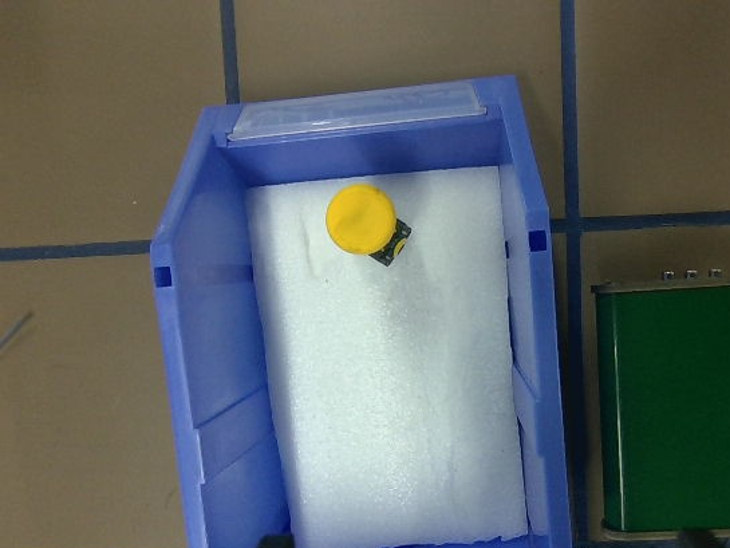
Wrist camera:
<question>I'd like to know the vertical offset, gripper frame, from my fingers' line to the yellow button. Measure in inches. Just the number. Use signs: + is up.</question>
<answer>3.8</answer>
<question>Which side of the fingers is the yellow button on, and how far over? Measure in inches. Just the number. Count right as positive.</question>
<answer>-2.0</answer>
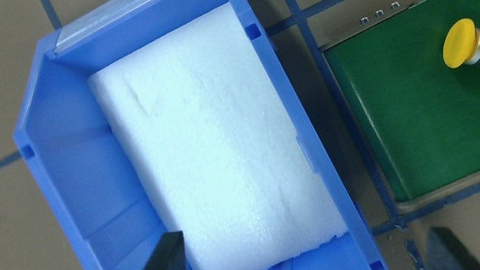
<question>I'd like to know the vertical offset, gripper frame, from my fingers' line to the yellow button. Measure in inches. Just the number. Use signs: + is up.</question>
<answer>3.3</answer>
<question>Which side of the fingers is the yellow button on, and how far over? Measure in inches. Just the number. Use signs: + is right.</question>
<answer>5.4</answer>
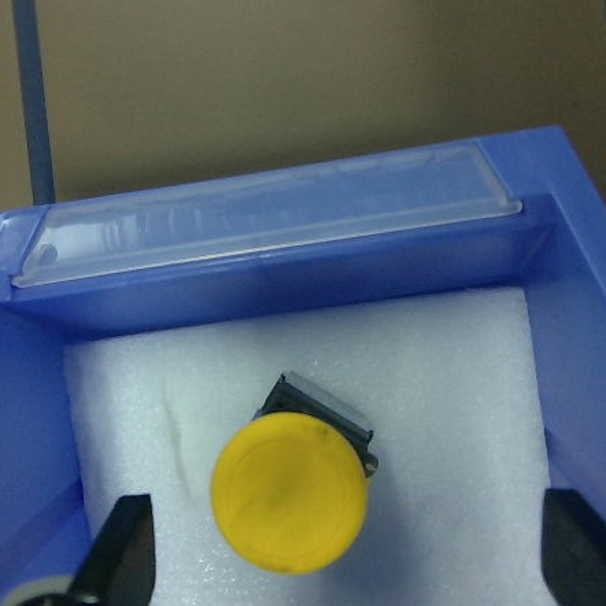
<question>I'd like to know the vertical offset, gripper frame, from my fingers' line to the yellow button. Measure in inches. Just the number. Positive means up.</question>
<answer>0.4</answer>
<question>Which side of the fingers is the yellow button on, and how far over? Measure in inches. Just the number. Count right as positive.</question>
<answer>-0.5</answer>
